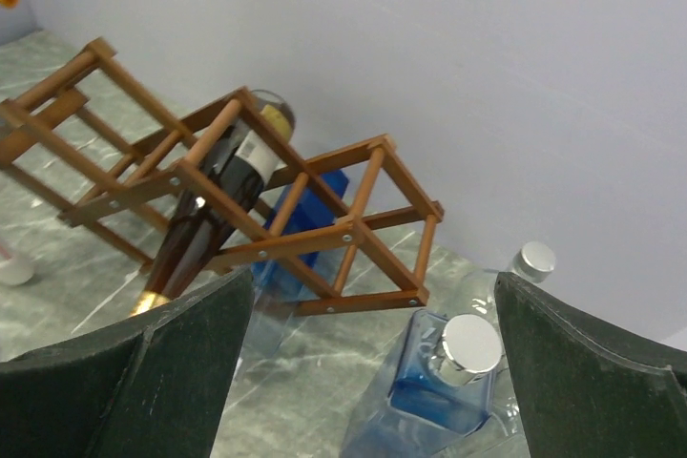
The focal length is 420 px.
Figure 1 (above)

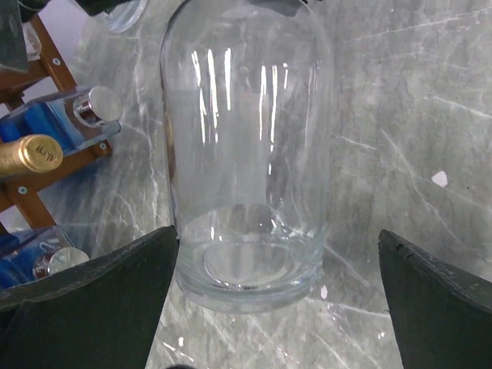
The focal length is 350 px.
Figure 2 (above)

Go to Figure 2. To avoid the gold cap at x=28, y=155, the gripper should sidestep right.
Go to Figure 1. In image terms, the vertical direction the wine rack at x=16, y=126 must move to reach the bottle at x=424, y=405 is down.
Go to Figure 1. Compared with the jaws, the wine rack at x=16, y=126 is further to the left in the image.
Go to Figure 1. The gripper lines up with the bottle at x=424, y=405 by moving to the right.
